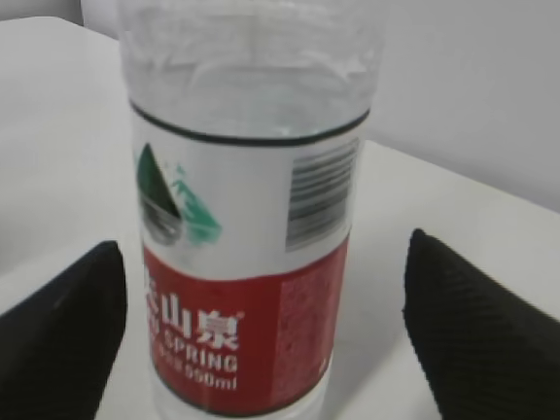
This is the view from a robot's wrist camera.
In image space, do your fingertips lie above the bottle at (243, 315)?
Yes.
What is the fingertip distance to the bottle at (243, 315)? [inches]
0.6 inches.
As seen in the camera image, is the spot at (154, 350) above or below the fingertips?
Below.
